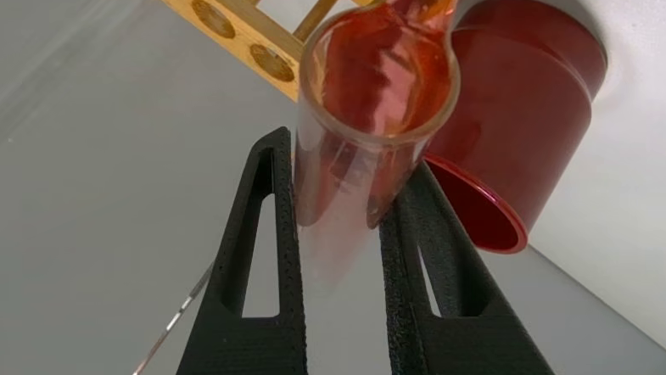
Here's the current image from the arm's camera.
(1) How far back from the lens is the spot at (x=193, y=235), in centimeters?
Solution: Estimated at 42.0 cm.
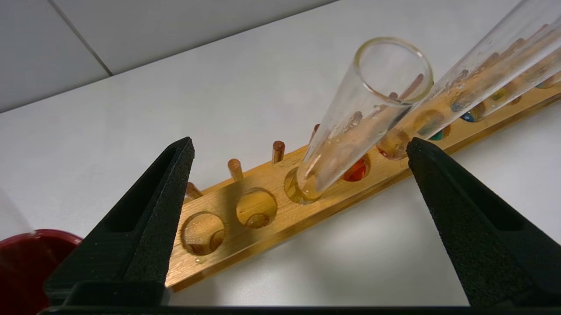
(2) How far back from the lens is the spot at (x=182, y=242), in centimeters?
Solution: Estimated at 14.3 cm.
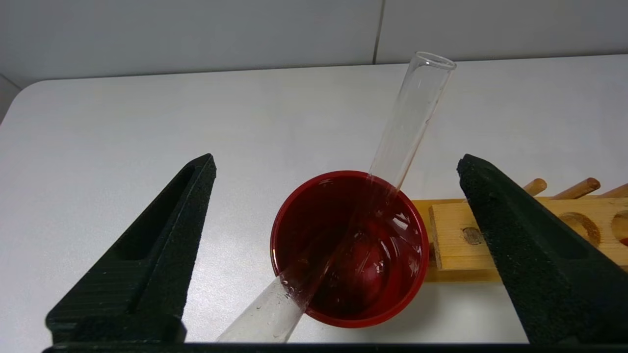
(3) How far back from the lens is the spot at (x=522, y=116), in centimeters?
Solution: Estimated at 29.5 cm.
